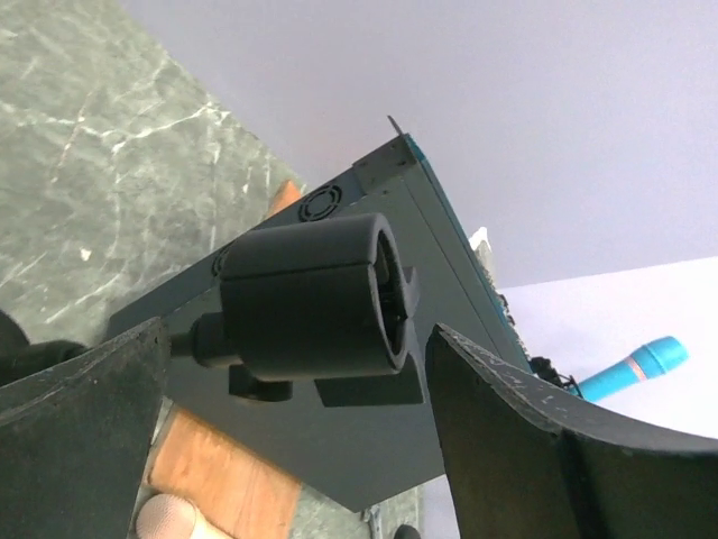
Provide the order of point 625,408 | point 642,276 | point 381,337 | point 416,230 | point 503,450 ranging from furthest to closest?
point 642,276 → point 625,408 → point 416,230 → point 381,337 → point 503,450

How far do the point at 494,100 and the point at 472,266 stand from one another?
311mm

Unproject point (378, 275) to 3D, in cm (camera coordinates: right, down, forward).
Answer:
(0.5, 0.2, 14.0)

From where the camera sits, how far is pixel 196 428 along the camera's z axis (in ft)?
1.52

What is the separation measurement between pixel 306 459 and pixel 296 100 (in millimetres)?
434

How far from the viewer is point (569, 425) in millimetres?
76

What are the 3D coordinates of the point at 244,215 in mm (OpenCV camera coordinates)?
(-147, -69, 608)

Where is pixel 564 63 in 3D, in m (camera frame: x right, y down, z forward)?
(0.233, -0.234, 0.569)

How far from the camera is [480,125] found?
656 mm

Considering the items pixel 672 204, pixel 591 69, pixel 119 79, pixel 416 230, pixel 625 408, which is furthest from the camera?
pixel 625 408

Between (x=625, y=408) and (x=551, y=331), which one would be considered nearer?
(x=625, y=408)

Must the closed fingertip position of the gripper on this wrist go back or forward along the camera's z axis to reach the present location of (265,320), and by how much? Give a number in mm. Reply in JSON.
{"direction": "back", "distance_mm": 30}

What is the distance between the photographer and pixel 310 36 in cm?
53.2

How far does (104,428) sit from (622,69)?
2.136ft

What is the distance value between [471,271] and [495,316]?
6.7 cm

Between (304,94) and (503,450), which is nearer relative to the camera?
(503,450)

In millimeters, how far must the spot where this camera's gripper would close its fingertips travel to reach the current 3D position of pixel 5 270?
314

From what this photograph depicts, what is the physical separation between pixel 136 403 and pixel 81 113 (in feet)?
1.33

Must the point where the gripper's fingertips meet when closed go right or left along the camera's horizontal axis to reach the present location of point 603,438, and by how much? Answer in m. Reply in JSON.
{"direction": "right", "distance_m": 0.052}

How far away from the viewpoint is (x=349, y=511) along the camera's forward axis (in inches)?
27.56

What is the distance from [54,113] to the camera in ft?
1.30

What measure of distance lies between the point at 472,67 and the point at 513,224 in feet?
1.16

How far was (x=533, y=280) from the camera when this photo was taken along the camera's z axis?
1.05 meters

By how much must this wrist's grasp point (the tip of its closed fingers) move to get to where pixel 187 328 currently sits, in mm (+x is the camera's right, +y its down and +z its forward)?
(-114, 27, 217)

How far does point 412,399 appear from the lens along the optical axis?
176mm

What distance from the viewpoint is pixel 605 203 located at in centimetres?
80.5
